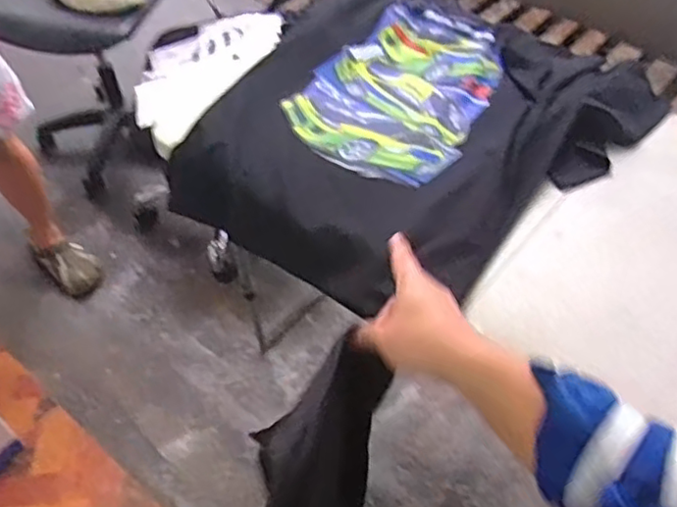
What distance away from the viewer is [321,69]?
3.716 feet

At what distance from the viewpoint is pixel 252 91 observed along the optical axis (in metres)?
1.06

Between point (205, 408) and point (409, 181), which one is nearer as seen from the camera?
point (409, 181)

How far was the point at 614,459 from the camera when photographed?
38.0 centimetres

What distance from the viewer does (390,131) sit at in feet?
3.38

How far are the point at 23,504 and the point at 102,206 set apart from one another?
102.3 cm

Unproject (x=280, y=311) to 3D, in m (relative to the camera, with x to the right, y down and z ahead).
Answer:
(-0.167, 0.167, 1.798)

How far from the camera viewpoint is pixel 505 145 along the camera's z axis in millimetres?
950

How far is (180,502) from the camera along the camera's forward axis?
4.748ft

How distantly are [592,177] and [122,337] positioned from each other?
4.369ft

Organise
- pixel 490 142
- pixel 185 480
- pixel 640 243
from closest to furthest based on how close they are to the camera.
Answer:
pixel 640 243
pixel 490 142
pixel 185 480

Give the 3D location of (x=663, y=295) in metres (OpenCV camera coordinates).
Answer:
(0.439, 0.057, 0.823)

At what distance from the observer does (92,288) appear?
1.88 m

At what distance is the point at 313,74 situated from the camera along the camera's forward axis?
44.17 inches

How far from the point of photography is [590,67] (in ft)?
3.50

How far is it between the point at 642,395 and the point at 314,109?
2.202ft

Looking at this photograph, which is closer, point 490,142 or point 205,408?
point 490,142

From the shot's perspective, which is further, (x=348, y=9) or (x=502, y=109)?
(x=348, y=9)

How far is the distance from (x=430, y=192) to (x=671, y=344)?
0.39 metres

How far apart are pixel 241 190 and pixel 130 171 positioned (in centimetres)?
138.6

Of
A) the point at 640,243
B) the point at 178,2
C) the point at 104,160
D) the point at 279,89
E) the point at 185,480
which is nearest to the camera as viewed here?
the point at 640,243

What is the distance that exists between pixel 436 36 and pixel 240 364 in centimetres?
96.7

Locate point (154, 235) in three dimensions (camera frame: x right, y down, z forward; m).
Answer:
(-0.588, -0.056, 2.023)
